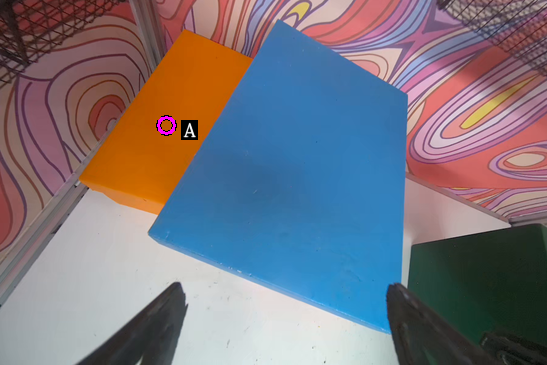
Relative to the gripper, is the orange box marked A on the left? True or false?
True

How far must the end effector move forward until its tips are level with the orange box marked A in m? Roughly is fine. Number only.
0.27

